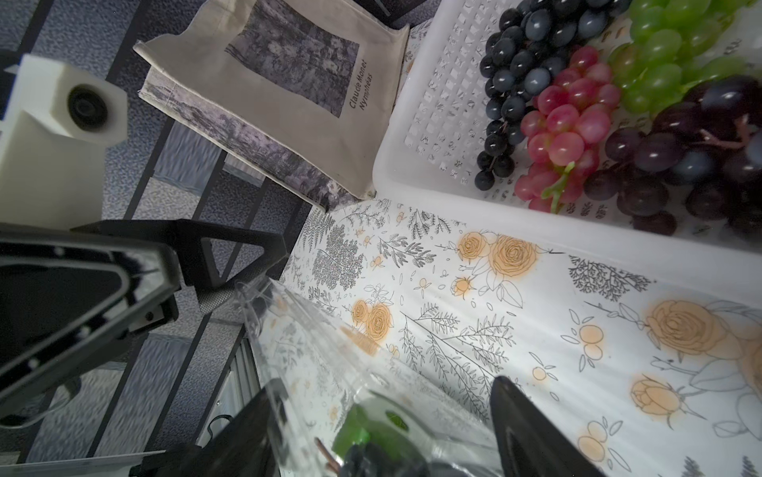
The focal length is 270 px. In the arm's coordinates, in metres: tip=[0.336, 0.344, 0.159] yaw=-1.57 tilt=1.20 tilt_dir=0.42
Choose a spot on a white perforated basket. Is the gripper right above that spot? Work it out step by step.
White perforated basket: pixel (424, 169)
Where the gripper would land: (539, 406)
Gap right in the image ≈ -0.025 m
Gap up in the image ≈ 0.173 m
Image right, in the arm's axes = (cos(yaw), sin(yaw)) = (cos(-1.57), sin(-1.57)) = (0.001, -1.000)
Image up, in the arm's axes = (-sin(yaw), cos(yaw)) = (1.000, 0.001)
Move = gap right * image right + gap up * image up = -0.025 * (0.001, -1.000) + 0.173 * (1.000, 0.001) = (0.173, 0.025) m
Target = tip + move = (0.336, 0.344) + (0.173, 0.025) = (0.509, 0.369) m
Length of the move = sqrt(0.173^2 + 0.025^2) = 0.175 m
Lined up (within 0.02 m)? 0.175 >= 0.02, so no
